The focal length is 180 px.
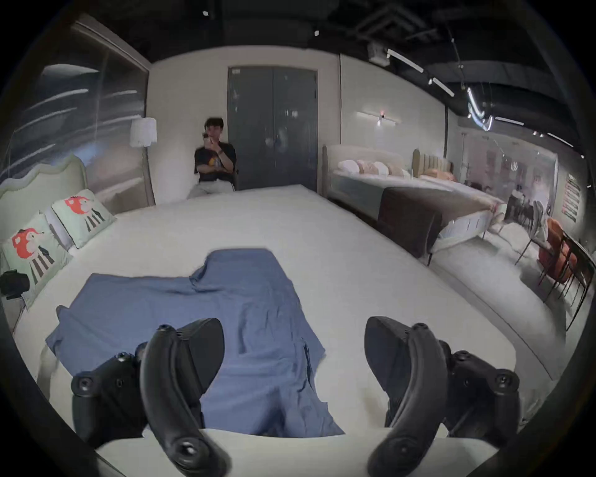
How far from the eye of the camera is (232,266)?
379 millimetres

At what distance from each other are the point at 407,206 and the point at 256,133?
91.46 inches

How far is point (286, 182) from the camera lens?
285.4 centimetres

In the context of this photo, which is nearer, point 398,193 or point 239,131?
point 398,193

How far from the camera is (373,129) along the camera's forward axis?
2.77 meters

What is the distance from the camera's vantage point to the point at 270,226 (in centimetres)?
61.5

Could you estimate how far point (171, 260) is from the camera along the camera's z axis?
417mm

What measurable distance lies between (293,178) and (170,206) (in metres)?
2.21

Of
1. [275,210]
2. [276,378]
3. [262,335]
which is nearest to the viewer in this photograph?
[276,378]

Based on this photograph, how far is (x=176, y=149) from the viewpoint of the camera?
201.8cm

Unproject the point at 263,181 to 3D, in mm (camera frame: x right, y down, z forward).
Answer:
(-558, -937, 2737)

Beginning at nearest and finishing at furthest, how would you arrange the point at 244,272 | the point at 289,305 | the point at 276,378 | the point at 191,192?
the point at 276,378, the point at 289,305, the point at 244,272, the point at 191,192

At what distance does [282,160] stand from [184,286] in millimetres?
2726

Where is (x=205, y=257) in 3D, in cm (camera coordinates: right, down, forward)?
(-25.2, 4.8, 43.6)

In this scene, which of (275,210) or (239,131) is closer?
(275,210)

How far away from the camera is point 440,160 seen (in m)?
3.39

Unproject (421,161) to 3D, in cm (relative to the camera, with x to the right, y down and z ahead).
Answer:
(289.7, -181.8, 322.1)

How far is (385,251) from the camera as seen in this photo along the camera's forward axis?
45.8 centimetres

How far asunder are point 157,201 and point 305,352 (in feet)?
10.25

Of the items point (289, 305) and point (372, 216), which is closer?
point (289, 305)

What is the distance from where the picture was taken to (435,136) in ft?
10.43

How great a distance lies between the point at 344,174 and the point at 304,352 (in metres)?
2.51

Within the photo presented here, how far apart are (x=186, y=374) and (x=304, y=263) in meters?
0.37
